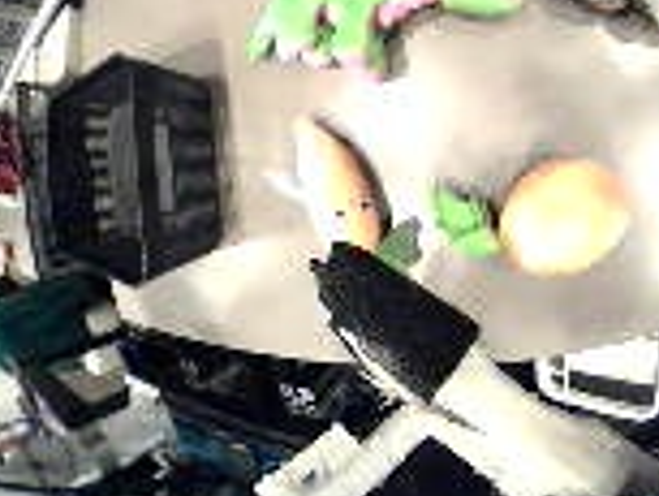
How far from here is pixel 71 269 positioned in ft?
4.413

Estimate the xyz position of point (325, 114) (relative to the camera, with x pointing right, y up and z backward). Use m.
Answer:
(-0.004, 0.147, -0.341)

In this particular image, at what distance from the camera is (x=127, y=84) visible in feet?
1.337

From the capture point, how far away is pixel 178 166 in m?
0.376

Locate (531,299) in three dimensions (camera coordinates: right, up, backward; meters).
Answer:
(0.195, -0.062, -0.300)

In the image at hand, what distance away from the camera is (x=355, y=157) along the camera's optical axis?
13.37 inches

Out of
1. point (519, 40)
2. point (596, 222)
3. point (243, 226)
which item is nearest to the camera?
point (596, 222)

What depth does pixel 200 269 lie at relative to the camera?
515 mm

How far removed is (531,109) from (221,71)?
39.3 centimetres

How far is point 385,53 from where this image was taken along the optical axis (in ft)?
0.942

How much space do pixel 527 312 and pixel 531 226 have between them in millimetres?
134

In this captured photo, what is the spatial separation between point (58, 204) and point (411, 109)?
657 millimetres

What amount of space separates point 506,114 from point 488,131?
0.023 m

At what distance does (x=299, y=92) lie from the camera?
0.348 metres

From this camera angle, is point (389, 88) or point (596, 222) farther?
point (389, 88)

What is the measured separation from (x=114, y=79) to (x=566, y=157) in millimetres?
585

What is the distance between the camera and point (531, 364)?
0.910 m

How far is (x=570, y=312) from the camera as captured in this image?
0.934 feet

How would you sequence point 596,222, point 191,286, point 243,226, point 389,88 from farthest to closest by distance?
point 191,286
point 243,226
point 389,88
point 596,222

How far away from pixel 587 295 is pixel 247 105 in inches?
17.54

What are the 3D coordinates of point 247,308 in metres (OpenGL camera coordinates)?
(-0.117, -0.092, -0.482)

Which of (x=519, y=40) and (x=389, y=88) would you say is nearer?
(x=519, y=40)

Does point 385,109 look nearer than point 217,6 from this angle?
Yes
